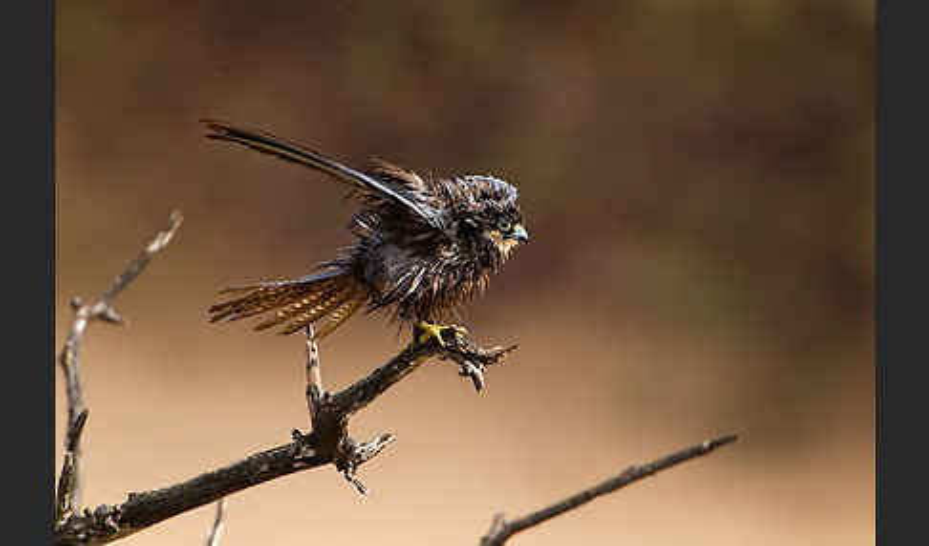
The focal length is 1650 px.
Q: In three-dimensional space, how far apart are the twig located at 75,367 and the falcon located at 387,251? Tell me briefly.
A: 0.9 feet
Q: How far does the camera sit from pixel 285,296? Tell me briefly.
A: Depth: 4.6 feet.
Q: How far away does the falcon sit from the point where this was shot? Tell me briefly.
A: Maybe 4.5 feet.
